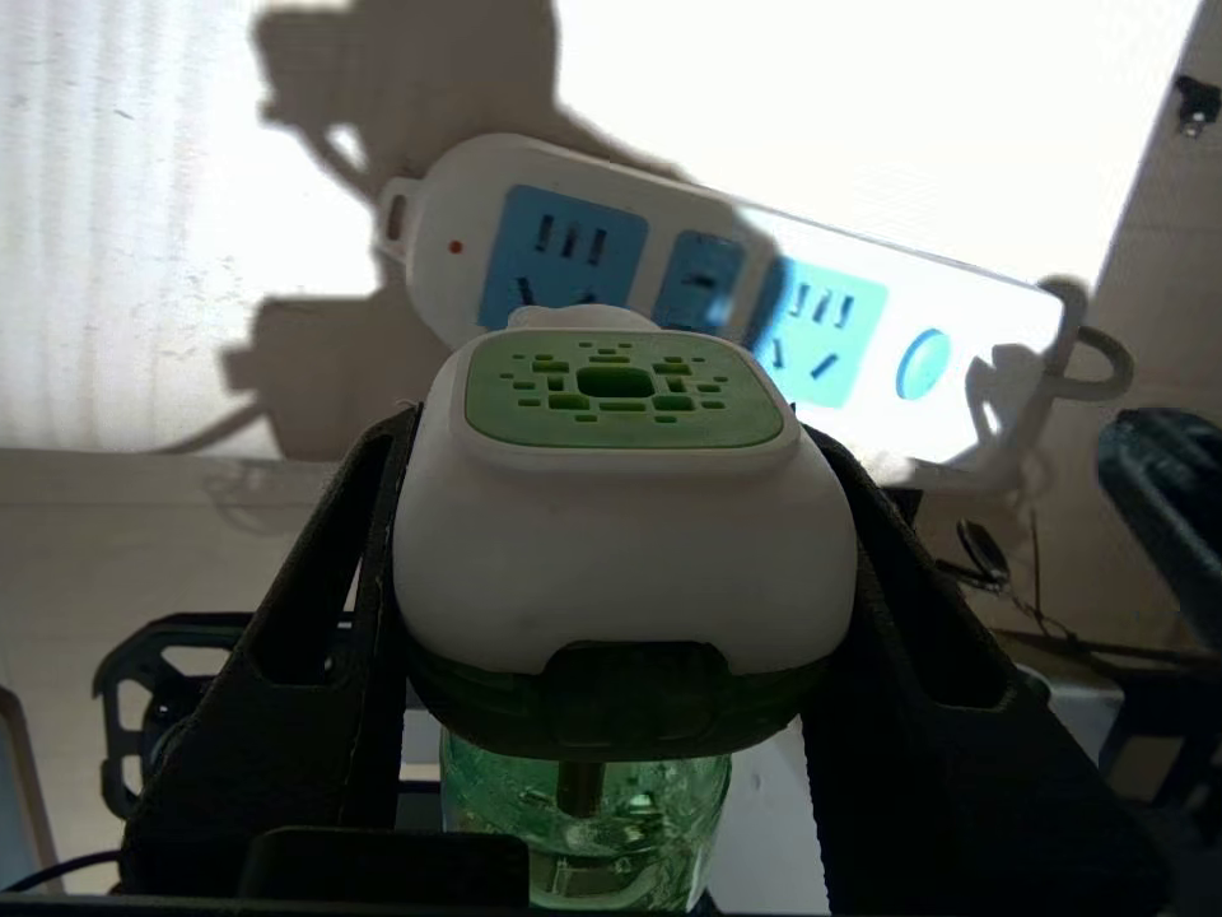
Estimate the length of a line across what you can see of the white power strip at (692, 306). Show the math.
Physical size ≈ 20.1 cm
Opposite edges: (378, 215), (1045, 409)
Apparent size = √((1045 - 378)² + (409 - 215)²) = 695 px
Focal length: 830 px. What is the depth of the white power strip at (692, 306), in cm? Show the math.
Distance = focal length · physical size / apparent size = 830 · 20.1 / 695 = 24.0 cm
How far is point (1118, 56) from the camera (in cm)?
22.9
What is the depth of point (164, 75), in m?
0.204
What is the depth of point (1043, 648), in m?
0.517
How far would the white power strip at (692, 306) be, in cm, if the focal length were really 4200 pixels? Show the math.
Distance = focal length · physical size / apparent size = 4200 · 20.1 / 695 = 121.5 cm
